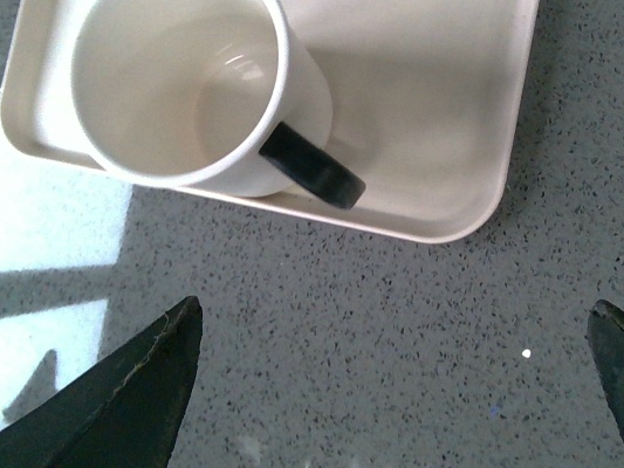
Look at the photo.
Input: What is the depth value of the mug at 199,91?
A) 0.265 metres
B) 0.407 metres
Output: A)
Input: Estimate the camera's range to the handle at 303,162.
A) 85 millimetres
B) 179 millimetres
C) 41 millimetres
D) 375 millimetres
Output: B)
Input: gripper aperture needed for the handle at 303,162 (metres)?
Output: 0.016 metres.
